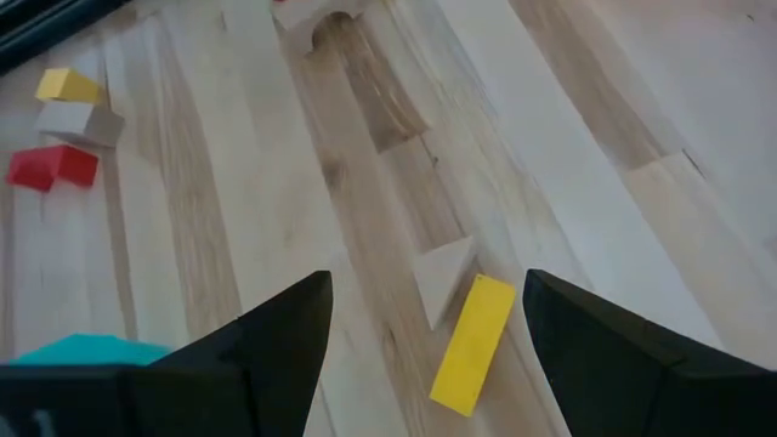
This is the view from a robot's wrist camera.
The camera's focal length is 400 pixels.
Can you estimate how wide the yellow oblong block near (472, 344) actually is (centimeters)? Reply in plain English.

Width-wise, the yellow oblong block near (472, 344) comes in at 2.4 cm.

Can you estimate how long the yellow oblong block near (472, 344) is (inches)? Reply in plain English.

Along its longest axis, the yellow oblong block near (472, 344) measures 3.0 in.

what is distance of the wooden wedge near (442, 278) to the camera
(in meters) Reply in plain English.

The distance from the camera to the wooden wedge near (442, 278) is 0.221 m.

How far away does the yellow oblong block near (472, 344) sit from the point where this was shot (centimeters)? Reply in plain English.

The depth of the yellow oblong block near (472, 344) is 21.9 cm.

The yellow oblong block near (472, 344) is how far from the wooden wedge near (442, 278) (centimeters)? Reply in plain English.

Measured in 3D, the distance from the wooden wedge near (442, 278) to the yellow oblong block near (472, 344) is 4.0 cm.

